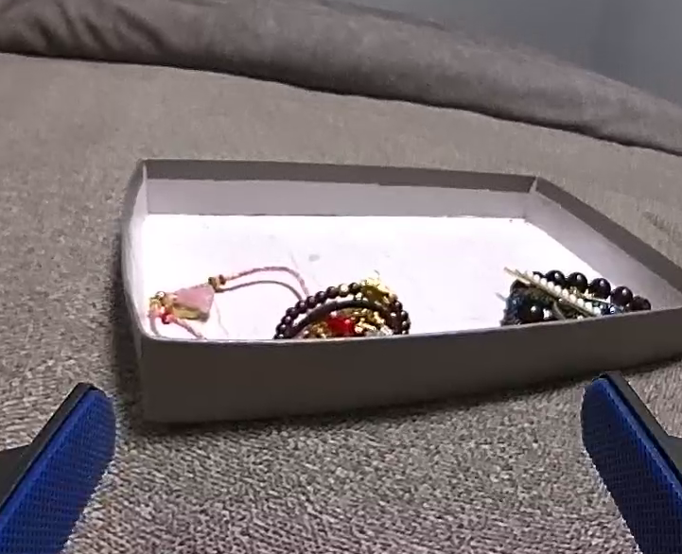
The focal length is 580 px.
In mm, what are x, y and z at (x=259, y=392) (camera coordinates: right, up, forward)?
(-28, -40, 195)

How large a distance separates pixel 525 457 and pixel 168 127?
452 mm

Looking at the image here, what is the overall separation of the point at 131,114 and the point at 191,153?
0.437 ft

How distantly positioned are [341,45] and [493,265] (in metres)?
0.539

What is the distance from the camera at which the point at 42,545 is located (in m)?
0.076

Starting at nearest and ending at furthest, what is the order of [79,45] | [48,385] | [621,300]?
[48,385] < [621,300] < [79,45]

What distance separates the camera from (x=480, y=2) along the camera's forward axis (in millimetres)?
2230

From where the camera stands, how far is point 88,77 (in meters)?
0.634

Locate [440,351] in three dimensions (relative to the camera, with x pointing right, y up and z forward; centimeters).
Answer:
(3.6, -2.7, 21.1)

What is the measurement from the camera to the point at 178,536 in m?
0.154

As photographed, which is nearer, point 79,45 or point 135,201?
point 135,201

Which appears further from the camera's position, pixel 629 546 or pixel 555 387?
pixel 555 387

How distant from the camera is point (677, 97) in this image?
6.239 ft

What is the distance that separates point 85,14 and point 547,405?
0.771 metres

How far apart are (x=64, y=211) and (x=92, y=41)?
50.9 cm

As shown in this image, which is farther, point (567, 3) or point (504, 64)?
point (567, 3)

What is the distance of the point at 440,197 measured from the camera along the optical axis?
1.330 feet

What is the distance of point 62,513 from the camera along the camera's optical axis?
8.5cm

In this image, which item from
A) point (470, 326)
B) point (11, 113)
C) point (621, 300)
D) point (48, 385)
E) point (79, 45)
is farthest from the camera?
point (79, 45)

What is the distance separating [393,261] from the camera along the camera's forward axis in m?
0.339

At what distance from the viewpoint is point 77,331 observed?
228 mm

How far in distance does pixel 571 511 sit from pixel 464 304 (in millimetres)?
145

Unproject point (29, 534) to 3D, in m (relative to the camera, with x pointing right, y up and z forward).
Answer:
(-0.047, -0.040, 0.074)
